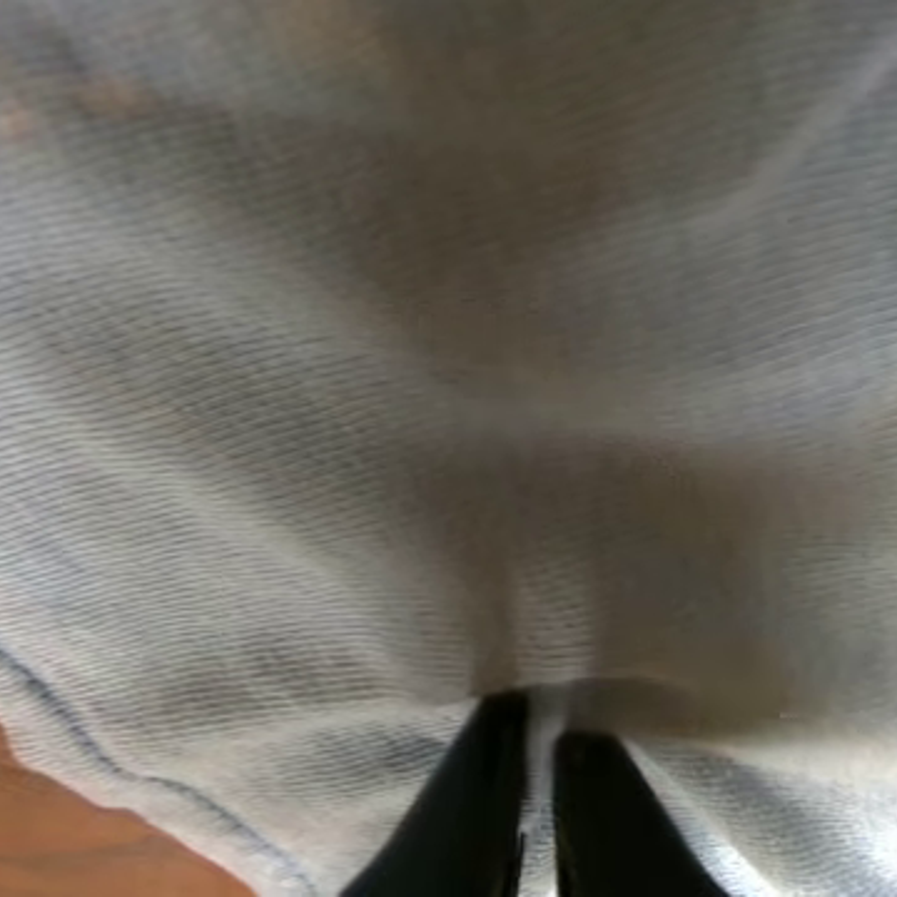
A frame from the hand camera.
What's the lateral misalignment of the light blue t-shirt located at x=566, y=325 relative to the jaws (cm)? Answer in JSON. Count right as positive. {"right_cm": 0.3}
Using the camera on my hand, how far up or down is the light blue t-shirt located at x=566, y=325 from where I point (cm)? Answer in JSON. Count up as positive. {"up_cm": 5.1}
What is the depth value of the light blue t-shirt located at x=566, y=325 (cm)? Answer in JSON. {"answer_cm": 7.1}
